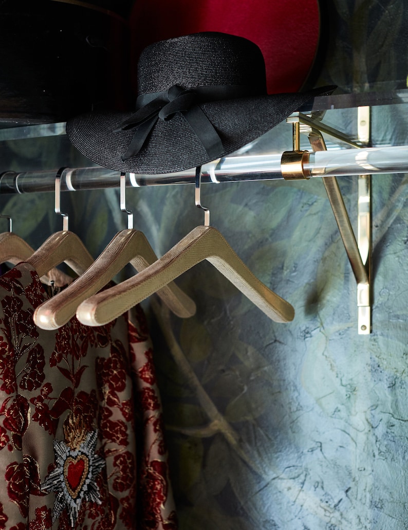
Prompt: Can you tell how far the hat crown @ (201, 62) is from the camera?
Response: 139 cm

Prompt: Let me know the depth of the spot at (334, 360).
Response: 172 cm

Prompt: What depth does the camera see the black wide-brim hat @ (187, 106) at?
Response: 133 cm

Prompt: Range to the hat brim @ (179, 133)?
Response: 135 cm

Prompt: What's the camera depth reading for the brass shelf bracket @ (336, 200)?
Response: 151 cm

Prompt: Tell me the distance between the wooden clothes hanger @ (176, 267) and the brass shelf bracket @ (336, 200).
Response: 33 cm

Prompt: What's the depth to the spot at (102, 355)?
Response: 165 cm

